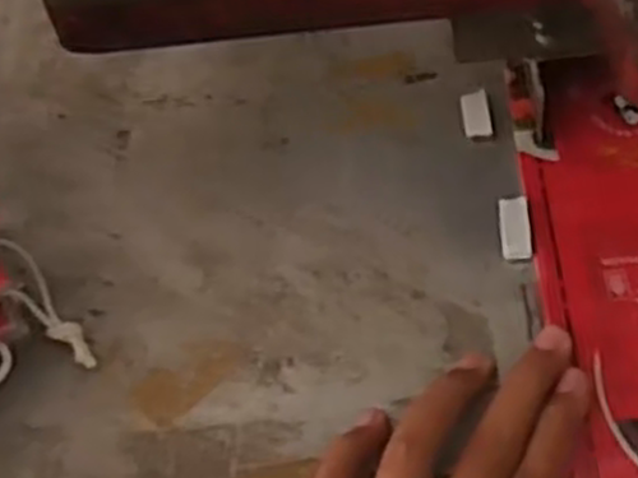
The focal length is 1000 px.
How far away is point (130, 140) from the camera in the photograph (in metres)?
0.493

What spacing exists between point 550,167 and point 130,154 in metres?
0.198

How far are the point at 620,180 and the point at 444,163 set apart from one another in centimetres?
8.0

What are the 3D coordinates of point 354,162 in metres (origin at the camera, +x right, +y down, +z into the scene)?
(0.016, -0.036, 0.465)

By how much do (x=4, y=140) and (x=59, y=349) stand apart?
12.6 centimetres

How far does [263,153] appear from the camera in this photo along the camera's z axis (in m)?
0.475

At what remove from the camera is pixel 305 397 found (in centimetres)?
40.2

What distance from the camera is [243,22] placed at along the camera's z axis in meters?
0.445

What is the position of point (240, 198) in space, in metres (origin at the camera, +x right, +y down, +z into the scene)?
(-0.034, -0.019, 0.462)

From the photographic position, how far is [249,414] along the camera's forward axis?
1.316 ft

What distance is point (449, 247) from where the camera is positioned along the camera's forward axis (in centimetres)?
42.7

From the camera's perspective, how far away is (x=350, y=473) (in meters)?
0.370

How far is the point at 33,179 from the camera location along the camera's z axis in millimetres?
485

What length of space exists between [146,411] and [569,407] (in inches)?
6.35

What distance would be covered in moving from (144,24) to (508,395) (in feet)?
0.727

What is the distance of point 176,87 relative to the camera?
511 mm

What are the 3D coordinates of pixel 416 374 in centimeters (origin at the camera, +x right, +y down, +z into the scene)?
(3.9, 5.2, 40.0)
